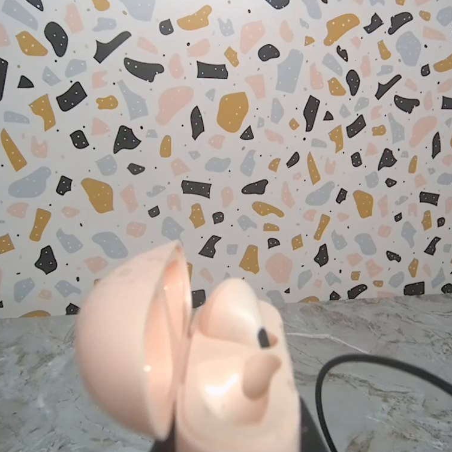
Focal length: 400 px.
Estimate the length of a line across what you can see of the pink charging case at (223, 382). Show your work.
Real span ≈ 3.1 cm
Opposite edges: (151, 437), (284, 337)
Span in pixels = √((284 − 151)² + (437 − 337)²) = 166 px
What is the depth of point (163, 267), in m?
0.08
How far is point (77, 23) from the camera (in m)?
0.57
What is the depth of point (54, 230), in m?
0.64
